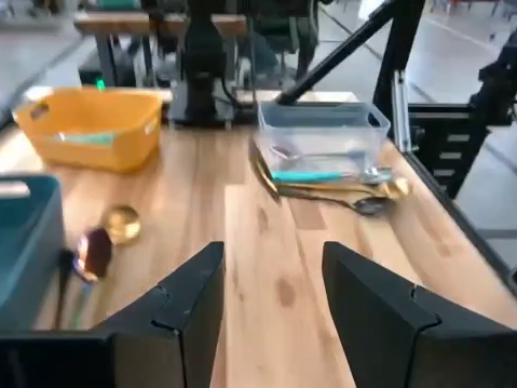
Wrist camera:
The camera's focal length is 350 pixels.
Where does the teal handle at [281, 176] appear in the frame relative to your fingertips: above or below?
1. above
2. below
1
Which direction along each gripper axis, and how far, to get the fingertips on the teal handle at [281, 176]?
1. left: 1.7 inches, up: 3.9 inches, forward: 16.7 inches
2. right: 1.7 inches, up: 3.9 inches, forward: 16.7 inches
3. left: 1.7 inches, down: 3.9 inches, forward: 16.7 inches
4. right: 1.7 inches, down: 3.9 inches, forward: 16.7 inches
4
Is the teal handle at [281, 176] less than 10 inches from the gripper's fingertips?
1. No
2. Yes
1
